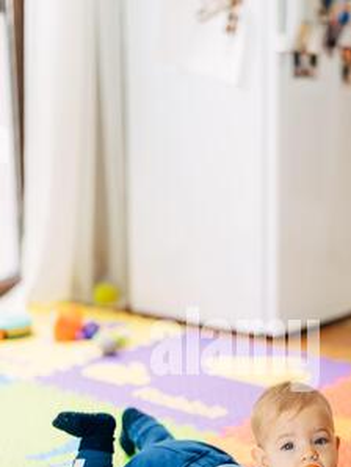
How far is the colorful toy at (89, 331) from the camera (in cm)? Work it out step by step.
Edge pixels: (79, 330), (99, 330)
Physical span ≈ 5.6 cm
Span in pixels = 99 − 79 = 20 px
Focal length ≈ 1100 px
Depth = focal length × physical span / span in pixels = 1100 × 5.6 / 20 = 308.0 cm
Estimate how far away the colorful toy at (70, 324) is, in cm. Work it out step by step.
Edge pixels: (68, 307), (68, 342)
Physical span ≈ 9.6 cm
Span in pixels = 342 − 307 = 35 px
Depth = focal length × physical span / span in pixels = 1100 × 9.6 / 35 = 301.7 cm
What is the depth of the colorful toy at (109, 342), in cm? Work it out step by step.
Edge pixels: (94, 340), (128, 340)
Physical span ≈ 8.9 cm
Span in pixels = 128 − 94 = 34 px
Depth = focal length × physical span / span in pixels = 1100 × 8.9 / 34 = 287.9 cm
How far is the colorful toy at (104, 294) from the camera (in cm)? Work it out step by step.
Edge pixels: (92, 294), (120, 294)
Physical span ≈ 8.5 cm
Span in pixels = 120 − 92 = 28 px
Depth = focal length × physical span / span in pixels = 1100 × 8.5 / 28 = 333.9 cm
